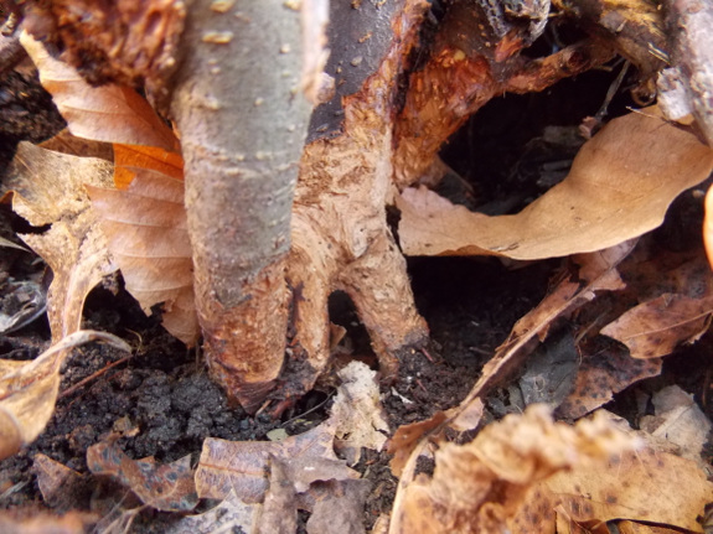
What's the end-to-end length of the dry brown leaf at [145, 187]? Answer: 3.3 inches.
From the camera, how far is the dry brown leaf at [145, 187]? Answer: 6.8 inches.
